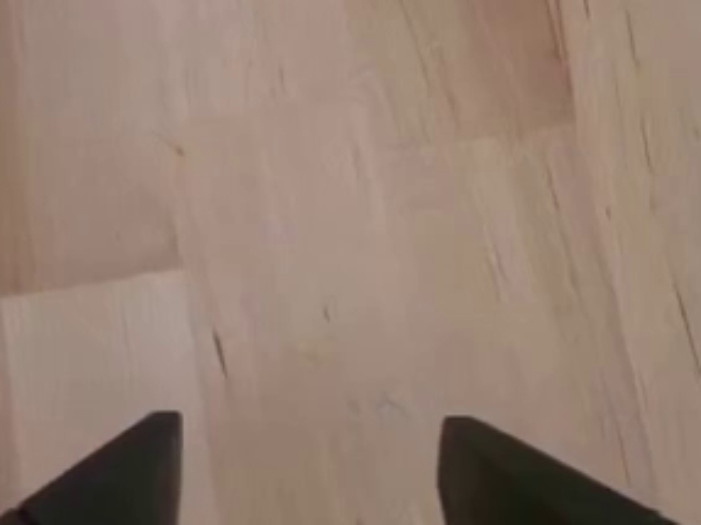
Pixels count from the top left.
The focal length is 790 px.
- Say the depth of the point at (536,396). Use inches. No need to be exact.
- The depth is 7 in.
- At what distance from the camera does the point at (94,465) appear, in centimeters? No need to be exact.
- About 8 cm.
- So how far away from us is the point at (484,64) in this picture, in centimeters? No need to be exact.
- Depth: 19 cm.
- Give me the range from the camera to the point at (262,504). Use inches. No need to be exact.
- It's about 6 in away.
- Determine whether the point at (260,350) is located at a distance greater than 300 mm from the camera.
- No
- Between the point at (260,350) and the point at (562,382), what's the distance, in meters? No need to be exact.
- Just about 0.06 m.
